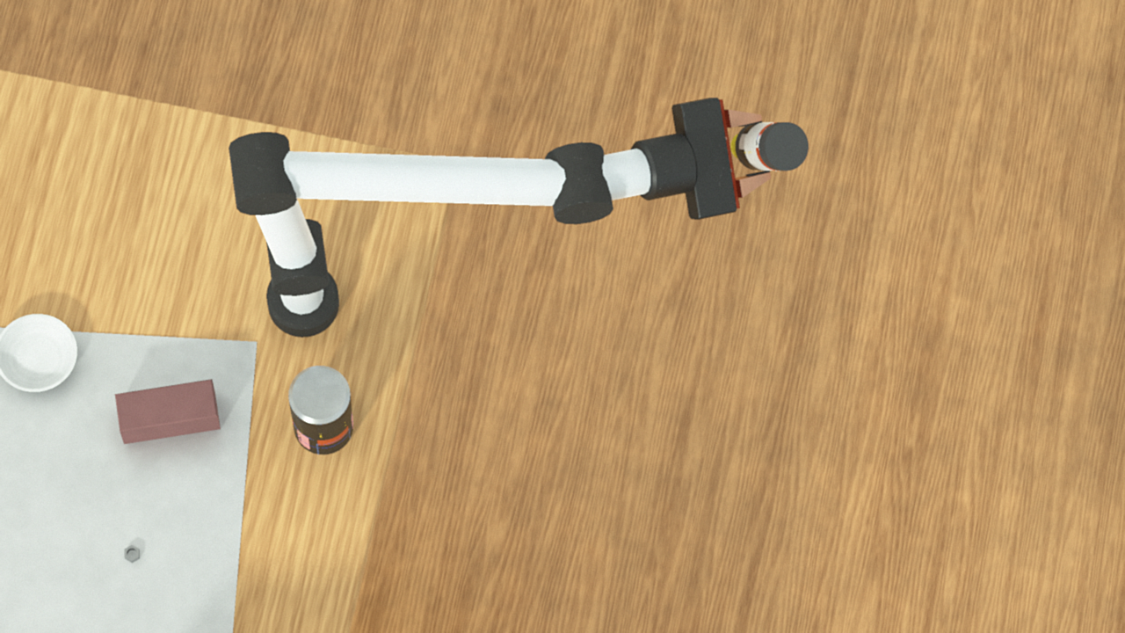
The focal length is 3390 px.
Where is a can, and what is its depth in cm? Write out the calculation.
Position in the image: (321, 410)
Edge pixels: (291, 414), (351, 405)
Size in pixels = √((351 - 291)² + (414 - 405)²) = 61 px
Physical size ≈ 6.5 cm
Distance = focal length × physical size / size in pixels = 3390 × 6.5 / 61 = 361.2 cm
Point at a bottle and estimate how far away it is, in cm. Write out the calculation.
Position in the image: (771, 146)
Edge pixels: (769, 122), (769, 170)
Size in pixels = 170 - 122 = 48 px
Physical size ≈ 4.9 cm
Distance = focal length × physical size / size in pixels = 3390 × 4.9 / 48 = 346.1 cm
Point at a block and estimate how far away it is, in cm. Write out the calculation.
Position in the image: (167, 411)
Edge pixels: (118, 419), (217, 404)
Size in pixels = √((217 - 118)² + (419 - 404)²) = 100 px
Physical size ≈ 10.9 cm
Distance = focal length × physical size / size in pixels = 3390 × 10.9 / 100 = 369.5 cm
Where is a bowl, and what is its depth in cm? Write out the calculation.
Position in the image: (37, 352)
Edge pixels: (38, 314), (38, 390)
Size in pixels = 390 - 314 = 76 px
Physical size ≈ 8.6 cm
Distance = focal length × physical size / size in pixels = 3390 × 8.6 / 76 = 383.6 cm
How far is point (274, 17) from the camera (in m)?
4.881
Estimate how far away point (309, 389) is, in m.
3.631
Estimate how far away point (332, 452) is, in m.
3.726
